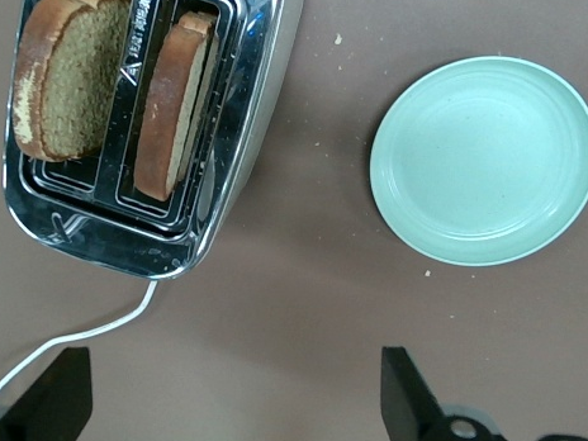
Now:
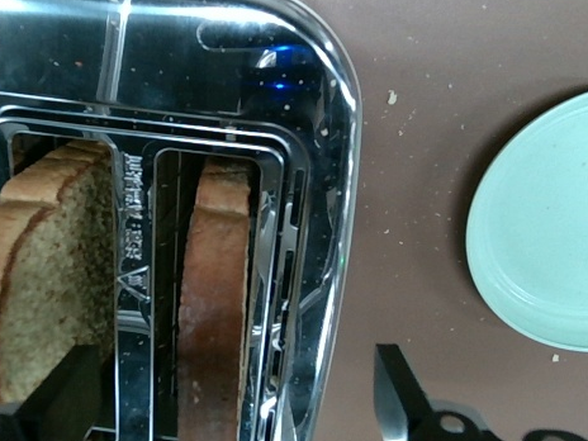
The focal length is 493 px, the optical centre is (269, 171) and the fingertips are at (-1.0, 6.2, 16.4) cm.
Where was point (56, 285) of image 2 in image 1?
[83, 61]
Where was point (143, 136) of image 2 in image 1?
out of view
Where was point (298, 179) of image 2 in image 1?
[240, 24]
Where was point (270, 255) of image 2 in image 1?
[215, 72]
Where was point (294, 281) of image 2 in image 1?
[226, 88]
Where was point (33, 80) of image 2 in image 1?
out of view
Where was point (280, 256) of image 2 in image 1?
[221, 74]
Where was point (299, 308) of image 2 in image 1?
[227, 104]
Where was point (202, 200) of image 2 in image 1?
[181, 23]
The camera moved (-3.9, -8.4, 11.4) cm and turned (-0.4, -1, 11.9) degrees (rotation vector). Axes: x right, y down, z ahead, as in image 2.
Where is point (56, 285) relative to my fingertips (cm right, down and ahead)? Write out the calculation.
Match in image 1: (83, 61)
Lens distortion: small
Corrected for the turn = (83, 61) rotated by (0.4, 1, -11.9) degrees = (74, 98)
Disparity in y = 98 - 285 = -187 px
Pixels from centre = 98 - 171 = -73 px
Depth = (focal length * move down - pixels from centre * move ahead) / disparity = (493 * (-8.4) - (-73) * 11.4) / (-187) = (-4141.2 - (-832.2)) / (-187) = -3309 / (-187) = 17.7 cm
Right of the camera = (x - centre x) * depth / focal length = (56 - 269) * 17.7 / 493 = -7.6 cm
Down from the camera = (y - centre y) * depth / focal length = (285 - 171) * 17.7 / 493 = 4.1 cm
Offset = (right, down, depth) - fingertips = (-7.6, 4.1, 17.7) - (-1.0, 6.2, 16.4) = (-6.6, -2.1, 1.3) cm
If I closed now, would that point be between the fingertips? no
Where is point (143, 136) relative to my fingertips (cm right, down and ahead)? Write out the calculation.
Match in image 1: out of view, so can't triangulate
Estimated depth ~ 16.2 cm
Right of the camera = (x - centre x) * depth / focal length = (143 - 269) * 16.2 / 493 = -4.1 cm
Down from the camera = (y - centre y) * depth / focal length = (136 - 171) * 16.2 / 493 = -1.2 cm
Offset = (right, down, depth) - fingertips = (-4.1, -1.2, 16.2) - (-1.0, 6.2, 16.4) = (-3.1, -7.4, -0.2) cm
If I closed now, would that point be between the fingertips? no
